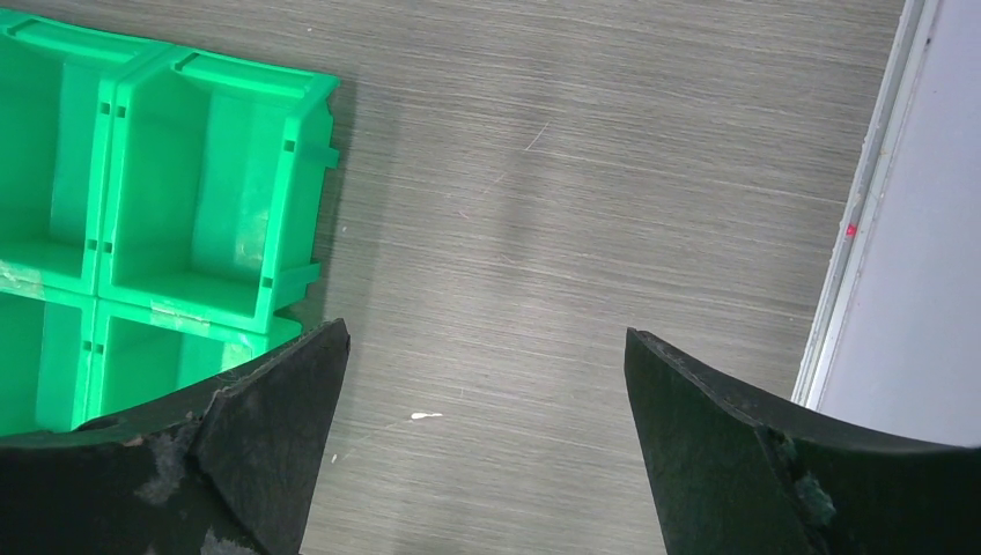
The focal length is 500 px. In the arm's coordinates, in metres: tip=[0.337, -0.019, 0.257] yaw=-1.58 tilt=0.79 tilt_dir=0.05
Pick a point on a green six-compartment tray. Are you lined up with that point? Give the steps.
Green six-compartment tray: at (168, 155)
Where the gripper would land if lowered vertically: (508, 272)
Offset right in the image ≈ -0.245 m
Offset up in the image ≈ 0.087 m
Image right, in the arm's axes = (cos(yaw), sin(yaw)) = (cos(-1.58), sin(-1.58)) = (-0.009, -1.000)
Image up, in the arm's axes = (-sin(yaw), cos(yaw)) = (1.000, -0.009)
Move = offset right * image right + offset up * image up = -0.245 * (-0.009, -1.000) + 0.087 * (1.000, -0.009) = (0.089, 0.244) m
Target = tip + move = (0.337, -0.019) + (0.089, 0.244) = (0.426, 0.225) m
Distance to move = sqrt(0.089^2 + 0.244^2) = 0.260 m
Lined up (within 0.02 m)? 0.260 >= 0.02, so no
